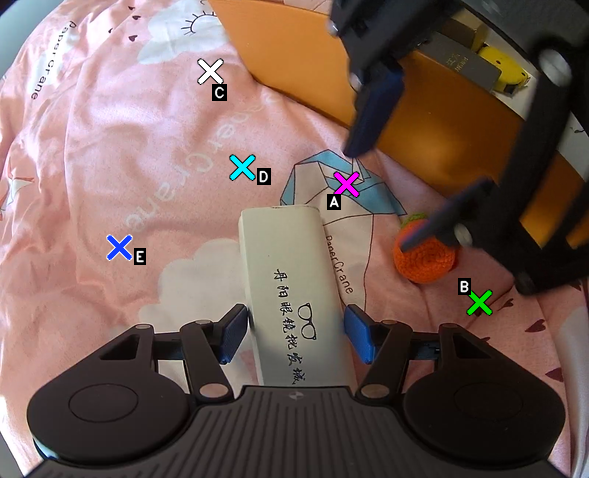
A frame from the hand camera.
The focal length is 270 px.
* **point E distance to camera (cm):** 19
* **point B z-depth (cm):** 18
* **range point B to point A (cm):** 15
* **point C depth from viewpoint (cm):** 22
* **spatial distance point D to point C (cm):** 12
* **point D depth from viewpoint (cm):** 20
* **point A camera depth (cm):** 20
